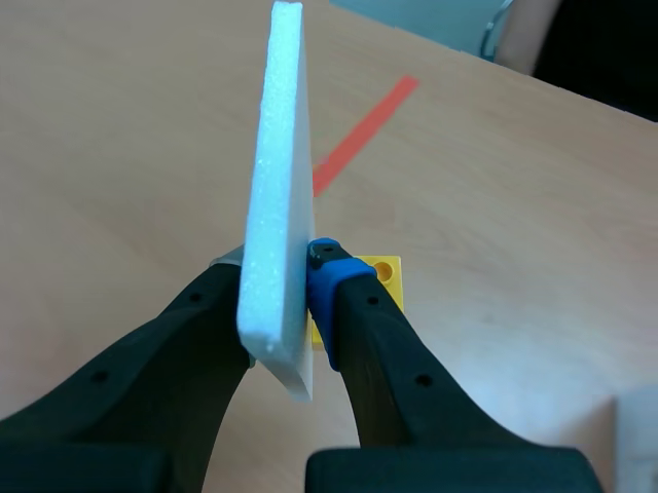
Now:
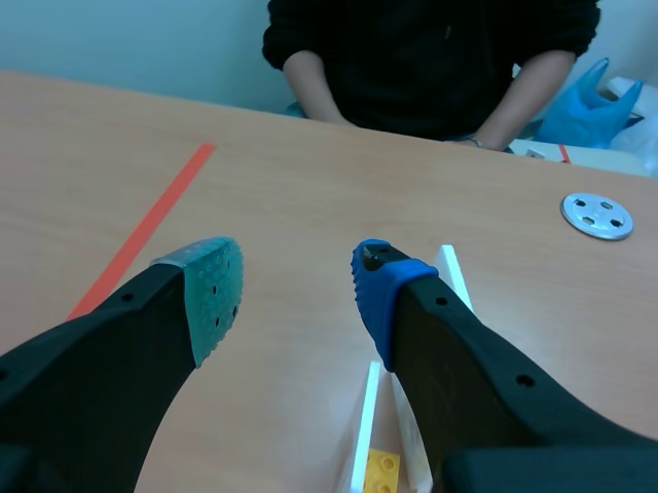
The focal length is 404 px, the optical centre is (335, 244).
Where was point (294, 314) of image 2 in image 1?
[493, 296]
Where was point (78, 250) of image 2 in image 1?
hidden
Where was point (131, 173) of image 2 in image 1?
[323, 94]
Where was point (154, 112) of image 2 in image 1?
[350, 34]
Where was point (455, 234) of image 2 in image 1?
out of view
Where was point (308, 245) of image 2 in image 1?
[513, 220]
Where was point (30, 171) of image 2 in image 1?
[225, 71]
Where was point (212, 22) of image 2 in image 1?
out of view
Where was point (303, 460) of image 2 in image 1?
hidden
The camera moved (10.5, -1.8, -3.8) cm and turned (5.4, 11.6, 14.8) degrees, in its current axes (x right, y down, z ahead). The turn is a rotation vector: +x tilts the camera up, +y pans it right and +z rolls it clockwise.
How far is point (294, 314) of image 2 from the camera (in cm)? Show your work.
Match in image 1: (493, 296)
Lens distortion: small
Without the rotation = (493, 296) rotated by (-5.4, -11.6, -14.8) degrees = (419, 301)
Parallax in x = 419 − 294 = 125 px
Pixels from centre = 419 − 335 = 84 px
Depth = (focal length × move right − pixels from centre × move ahead) / parallax = (404 × 10.5 − 84 × (-3.8)) / 125 = (4242 − (-319.2)) / 125 = 4561.2 / 125 = 36.5 cm
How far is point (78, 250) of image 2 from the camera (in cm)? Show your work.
Match in image 1: hidden, so can't triangulate
Depth ≈ 39.0 cm
